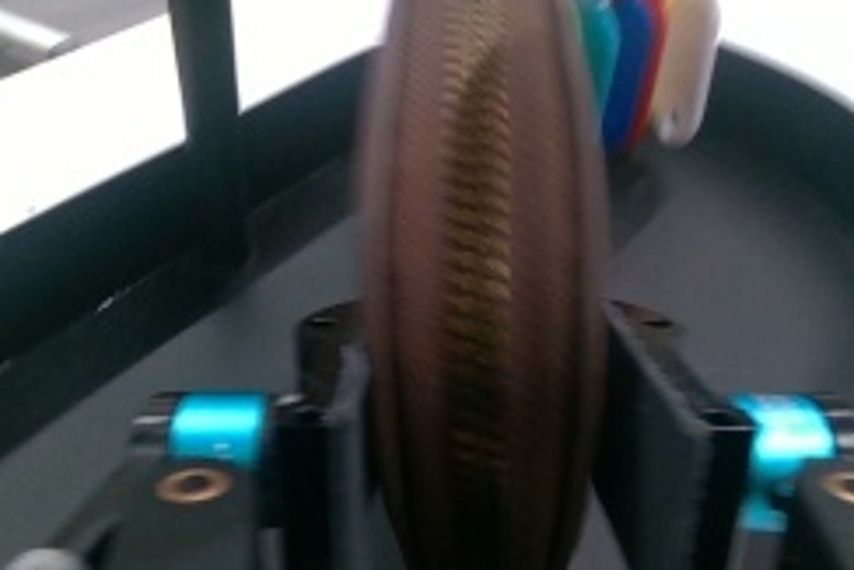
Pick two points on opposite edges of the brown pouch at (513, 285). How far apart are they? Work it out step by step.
Physical size ≈ 2.7 cm
Opposite edges: (369, 285), (596, 285)
Size in the image = 596 - 369 = 227 px
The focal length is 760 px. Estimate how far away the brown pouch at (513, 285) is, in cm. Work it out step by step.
Depth = focal length × physical size / size in the image = 760 × 2.7 / 227 = 9.0 cm
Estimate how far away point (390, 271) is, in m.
0.090
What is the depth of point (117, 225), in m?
0.167
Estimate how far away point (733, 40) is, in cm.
30.2
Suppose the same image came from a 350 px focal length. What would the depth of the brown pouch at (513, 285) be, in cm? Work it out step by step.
Depth = focal length × physical size / size in the image = 350 × 2.7 / 227 = 4.2 cm
